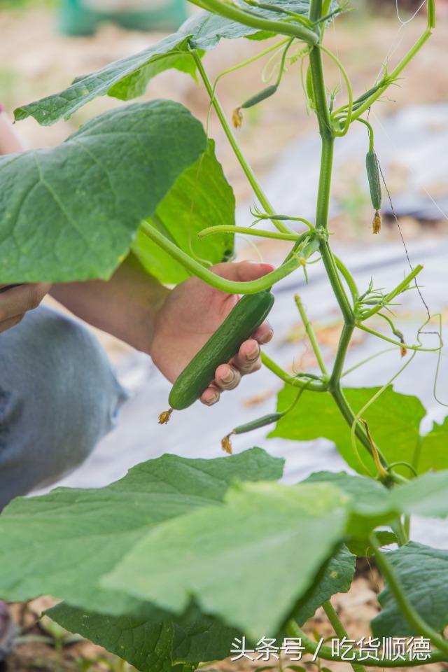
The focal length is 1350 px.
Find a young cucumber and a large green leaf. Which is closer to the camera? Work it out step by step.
Young cucumber: pixel (220, 348), depth ≈ 117.5 cm
Large green leaf: pixel (239, 554), depth ≈ 77.2 cm
Compare the depths: 77.2 < 117.5
Answer: large green leaf
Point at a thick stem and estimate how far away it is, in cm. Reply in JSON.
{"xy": [217, 278], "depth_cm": 105.2}
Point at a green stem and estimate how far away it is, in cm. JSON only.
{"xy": [326, 165], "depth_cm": 105.2}
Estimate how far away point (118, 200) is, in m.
0.952
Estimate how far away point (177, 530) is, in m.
0.801
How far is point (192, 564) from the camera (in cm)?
77.4
